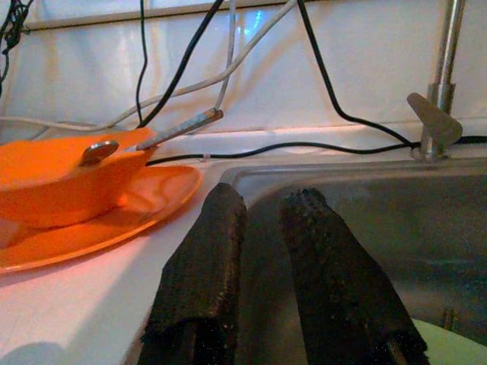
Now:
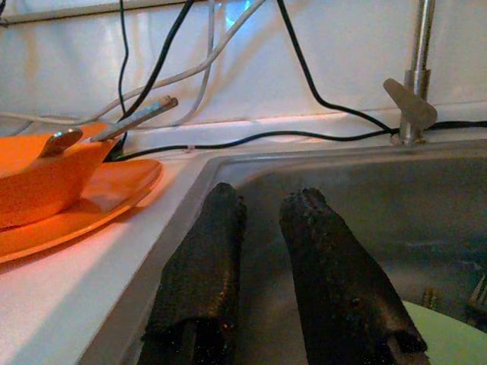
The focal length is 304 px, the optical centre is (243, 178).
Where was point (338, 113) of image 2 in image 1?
[356, 125]
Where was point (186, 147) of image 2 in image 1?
[202, 156]
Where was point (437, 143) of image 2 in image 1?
[460, 159]
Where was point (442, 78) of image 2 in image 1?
[465, 92]
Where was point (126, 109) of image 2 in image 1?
[143, 117]
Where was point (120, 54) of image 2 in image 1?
[139, 62]
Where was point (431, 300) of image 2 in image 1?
[453, 322]
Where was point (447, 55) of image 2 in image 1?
[471, 69]
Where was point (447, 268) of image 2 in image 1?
[469, 288]
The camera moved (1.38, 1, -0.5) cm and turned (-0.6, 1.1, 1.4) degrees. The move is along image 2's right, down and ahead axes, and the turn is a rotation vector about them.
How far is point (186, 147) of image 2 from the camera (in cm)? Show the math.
In image 1: (202, 156)
Lens distortion: small
With the camera's turn undone = (202, 156) rotated by (0.6, -1.1, -1.4) degrees = (195, 154)
Parallax in x = 195 - 186 = 9 px, too small to triangulate
Depth ≈ 43.1 cm
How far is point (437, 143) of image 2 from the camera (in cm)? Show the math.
In image 1: (460, 159)
Lens distortion: small
With the camera's turn undone = (460, 159) rotated by (0.6, -1.1, -1.4) degrees = (451, 151)
Parallax in x = 451 - 437 = 14 px
Pixels from centre = 451 - 243 = 208 px
Depth = (focal length × move right - pixels from centre × move ahead) / parallax = (304 × 1.38 - 208 × (-0.5)) / 14 = (419.52 - (-104)) / 14 = 523.52 / 14 = 37.4 cm
